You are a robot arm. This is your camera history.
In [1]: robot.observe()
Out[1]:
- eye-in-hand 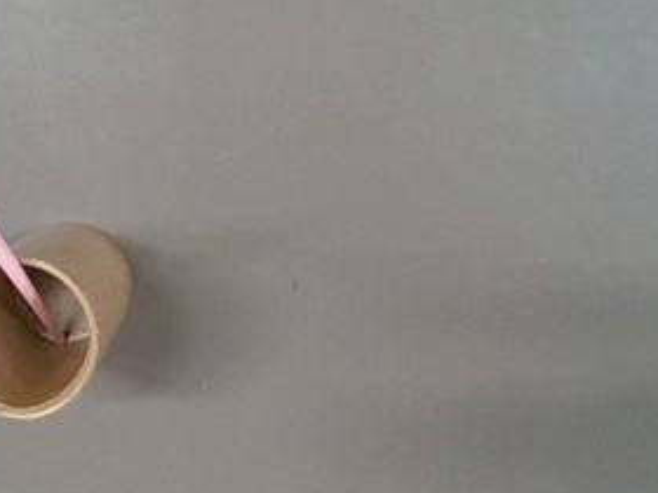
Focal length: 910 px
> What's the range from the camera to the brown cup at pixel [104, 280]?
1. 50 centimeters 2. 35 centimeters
1
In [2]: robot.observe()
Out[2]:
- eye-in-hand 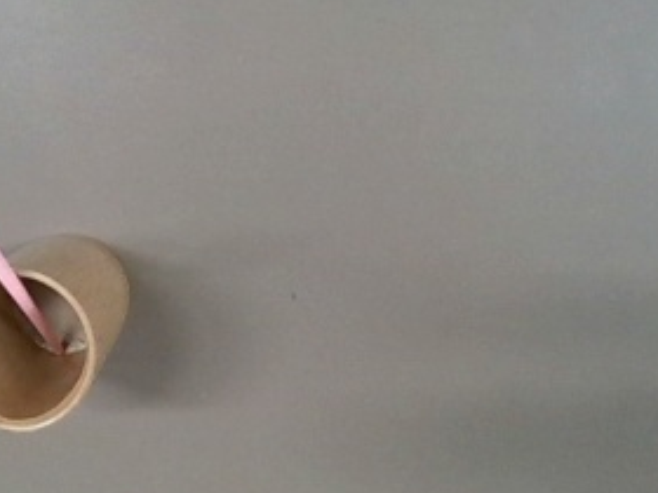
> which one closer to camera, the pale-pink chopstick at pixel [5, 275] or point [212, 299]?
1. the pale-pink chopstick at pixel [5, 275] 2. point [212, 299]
1
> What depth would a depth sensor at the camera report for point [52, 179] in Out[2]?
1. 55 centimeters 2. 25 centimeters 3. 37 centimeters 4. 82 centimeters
1
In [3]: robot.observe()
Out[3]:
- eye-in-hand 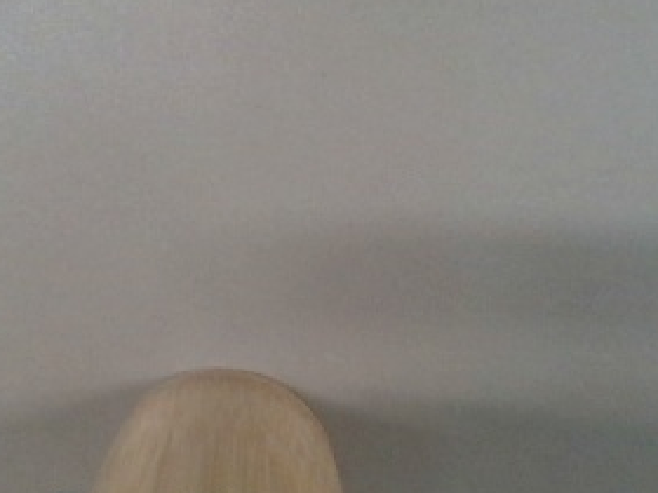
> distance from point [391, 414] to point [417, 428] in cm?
1 centimeter
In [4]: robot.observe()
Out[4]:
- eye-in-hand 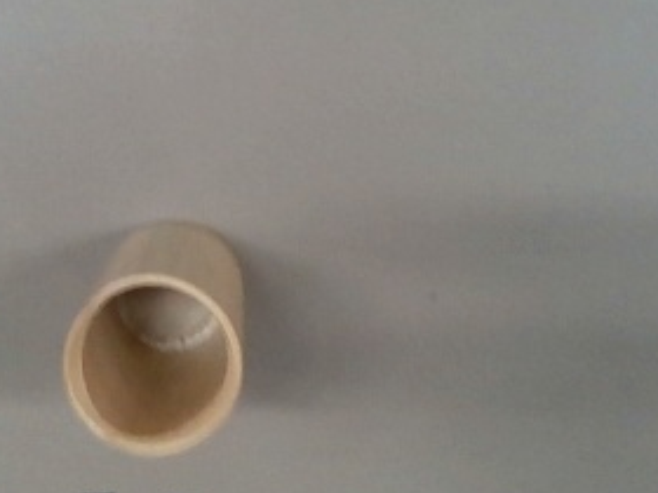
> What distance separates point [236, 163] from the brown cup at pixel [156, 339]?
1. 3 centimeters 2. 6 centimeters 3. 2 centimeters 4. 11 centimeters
4
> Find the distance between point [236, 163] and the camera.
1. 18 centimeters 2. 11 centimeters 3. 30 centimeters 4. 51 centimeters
4
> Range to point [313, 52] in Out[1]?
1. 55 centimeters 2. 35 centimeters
1
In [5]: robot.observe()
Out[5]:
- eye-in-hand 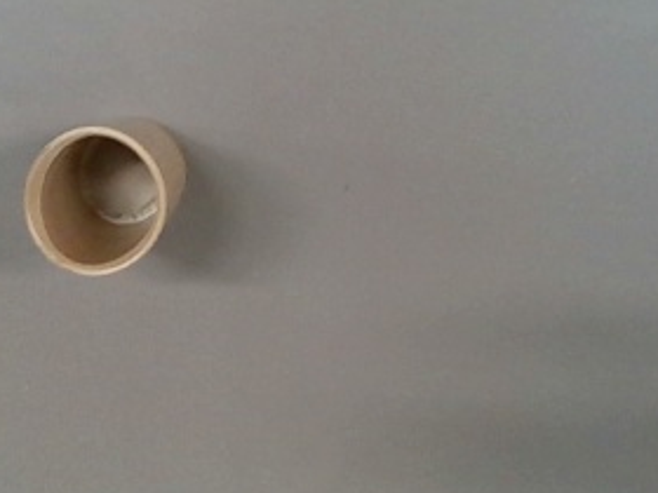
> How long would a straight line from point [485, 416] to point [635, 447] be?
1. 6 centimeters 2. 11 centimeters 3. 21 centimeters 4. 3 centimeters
2
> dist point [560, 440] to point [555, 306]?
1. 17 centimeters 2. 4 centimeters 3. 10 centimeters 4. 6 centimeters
3
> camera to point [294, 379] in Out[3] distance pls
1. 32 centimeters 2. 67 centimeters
1
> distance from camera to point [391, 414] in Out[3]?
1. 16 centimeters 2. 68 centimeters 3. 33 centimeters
3
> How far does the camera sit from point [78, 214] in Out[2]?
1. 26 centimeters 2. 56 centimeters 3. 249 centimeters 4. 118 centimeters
2
